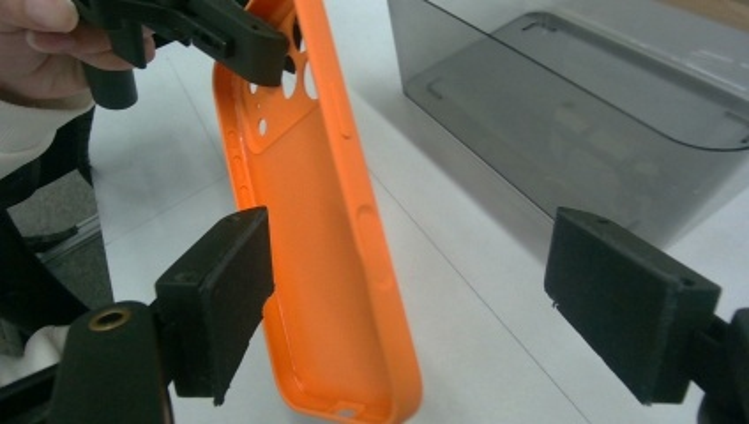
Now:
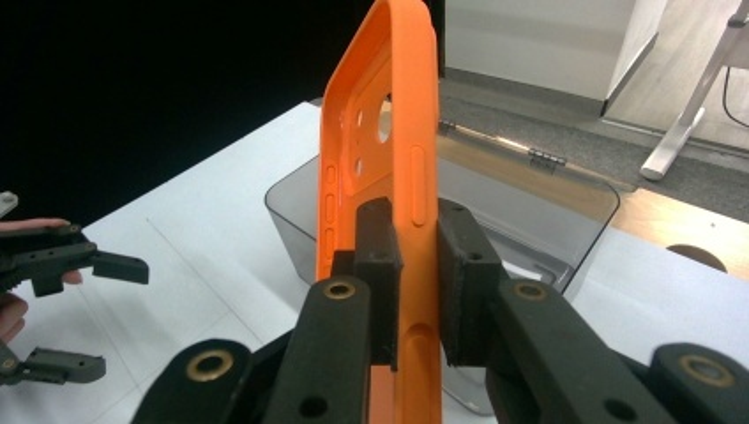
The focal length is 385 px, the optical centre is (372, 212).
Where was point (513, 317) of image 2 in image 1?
on the gripper
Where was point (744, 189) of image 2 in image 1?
out of view
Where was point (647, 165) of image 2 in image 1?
out of view
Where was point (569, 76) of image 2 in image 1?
out of view
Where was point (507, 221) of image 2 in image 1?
[693, 61]
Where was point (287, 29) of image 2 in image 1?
out of view
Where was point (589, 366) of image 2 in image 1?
on the gripper
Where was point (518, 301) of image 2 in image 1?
on the gripper
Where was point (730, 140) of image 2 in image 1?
out of view
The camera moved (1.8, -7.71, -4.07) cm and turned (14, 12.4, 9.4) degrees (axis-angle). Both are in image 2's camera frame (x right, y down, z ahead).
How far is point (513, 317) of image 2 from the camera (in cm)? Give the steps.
In image 1: it moves with the camera, so can't triangulate
Depth ≈ 6.5 cm
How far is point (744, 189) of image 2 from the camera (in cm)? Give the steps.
In image 1: out of view, so can't triangulate
Depth ≈ 122.8 cm
